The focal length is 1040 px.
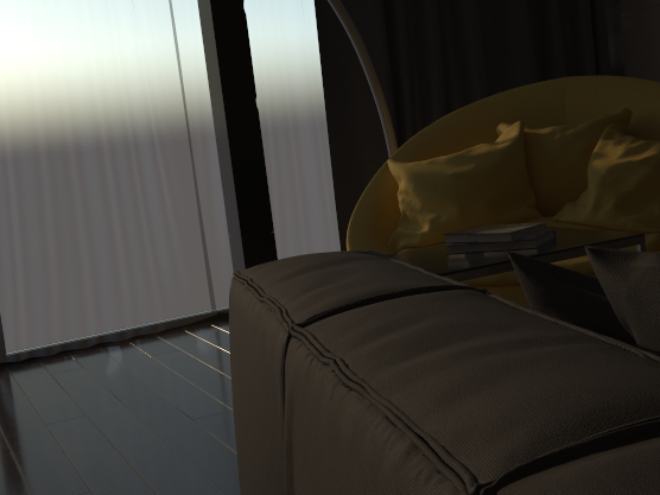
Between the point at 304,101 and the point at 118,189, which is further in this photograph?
the point at 304,101

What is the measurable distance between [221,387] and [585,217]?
1471mm

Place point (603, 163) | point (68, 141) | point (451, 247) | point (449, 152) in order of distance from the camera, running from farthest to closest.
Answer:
point (68, 141) > point (449, 152) > point (603, 163) > point (451, 247)

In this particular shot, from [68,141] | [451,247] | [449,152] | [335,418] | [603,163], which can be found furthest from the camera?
[68,141]

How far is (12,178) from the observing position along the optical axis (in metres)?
5.05

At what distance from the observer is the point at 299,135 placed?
5662 millimetres

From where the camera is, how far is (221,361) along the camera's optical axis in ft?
14.7

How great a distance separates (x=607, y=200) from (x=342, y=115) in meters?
2.04

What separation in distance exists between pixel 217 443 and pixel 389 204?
1298 millimetres

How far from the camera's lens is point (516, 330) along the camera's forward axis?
1.06 m

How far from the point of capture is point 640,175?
3.57 meters

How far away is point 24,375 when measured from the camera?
4.80 metres

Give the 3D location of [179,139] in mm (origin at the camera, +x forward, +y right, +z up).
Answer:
(5347, -721, 535)

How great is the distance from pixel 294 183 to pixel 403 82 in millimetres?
776

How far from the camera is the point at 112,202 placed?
17.1ft

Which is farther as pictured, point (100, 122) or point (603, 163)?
point (100, 122)

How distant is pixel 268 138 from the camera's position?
5522 mm

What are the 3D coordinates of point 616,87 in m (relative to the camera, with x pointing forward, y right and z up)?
(4.14, 1.16, 0.66)

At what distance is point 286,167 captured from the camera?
5.60 m

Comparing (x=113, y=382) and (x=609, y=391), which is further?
(x=113, y=382)

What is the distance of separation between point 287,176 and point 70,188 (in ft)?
3.51

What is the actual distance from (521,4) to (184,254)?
7.47 feet

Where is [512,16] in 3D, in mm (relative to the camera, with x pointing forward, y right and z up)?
(5753, 1009, 1302)
